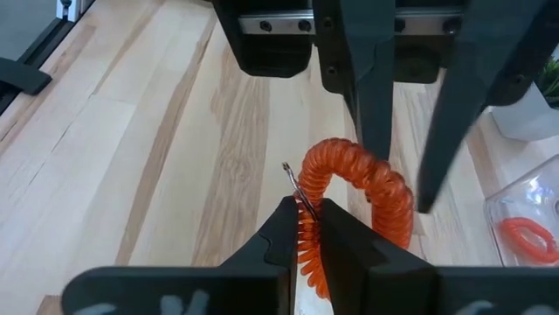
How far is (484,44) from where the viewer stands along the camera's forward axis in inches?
3.44

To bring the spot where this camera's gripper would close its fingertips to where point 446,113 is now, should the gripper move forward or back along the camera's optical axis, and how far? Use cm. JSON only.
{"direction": "back", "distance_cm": 1.8}

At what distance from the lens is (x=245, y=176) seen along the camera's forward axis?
0.27 m

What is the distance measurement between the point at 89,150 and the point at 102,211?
0.06 m

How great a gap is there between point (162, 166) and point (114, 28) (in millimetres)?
193

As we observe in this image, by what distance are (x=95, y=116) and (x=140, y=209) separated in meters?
0.10

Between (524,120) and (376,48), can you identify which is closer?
(376,48)

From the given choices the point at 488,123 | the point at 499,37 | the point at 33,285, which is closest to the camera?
the point at 499,37

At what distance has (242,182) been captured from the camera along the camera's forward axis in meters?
0.26

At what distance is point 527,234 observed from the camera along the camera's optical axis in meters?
0.31

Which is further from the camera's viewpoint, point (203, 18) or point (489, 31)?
point (203, 18)

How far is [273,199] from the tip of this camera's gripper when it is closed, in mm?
156

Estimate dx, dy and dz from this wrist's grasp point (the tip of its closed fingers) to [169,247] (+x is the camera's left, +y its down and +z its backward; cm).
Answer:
(9.8, 4.9, -11.0)

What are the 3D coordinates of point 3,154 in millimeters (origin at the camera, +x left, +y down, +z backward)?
(222, -4, -224)

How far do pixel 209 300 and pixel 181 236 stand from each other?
0.21m

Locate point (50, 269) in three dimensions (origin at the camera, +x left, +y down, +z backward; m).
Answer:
(0.159, 0.076, -0.193)

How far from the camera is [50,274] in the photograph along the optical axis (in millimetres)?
192

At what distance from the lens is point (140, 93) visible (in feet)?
0.94

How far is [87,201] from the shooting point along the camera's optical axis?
222 mm

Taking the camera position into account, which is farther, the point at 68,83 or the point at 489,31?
the point at 68,83

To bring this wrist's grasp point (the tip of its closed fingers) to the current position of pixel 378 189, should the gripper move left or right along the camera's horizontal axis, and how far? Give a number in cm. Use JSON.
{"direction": "right", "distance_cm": 2.0}

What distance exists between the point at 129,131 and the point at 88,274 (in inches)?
10.13

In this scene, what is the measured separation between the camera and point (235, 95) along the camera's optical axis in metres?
0.32

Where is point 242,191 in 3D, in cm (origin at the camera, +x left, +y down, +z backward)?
(3.5, 2.9, -25.9)

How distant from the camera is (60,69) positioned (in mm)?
278

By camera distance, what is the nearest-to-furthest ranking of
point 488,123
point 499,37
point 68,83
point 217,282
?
point 217,282
point 499,37
point 68,83
point 488,123

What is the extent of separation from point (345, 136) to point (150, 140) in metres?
0.20
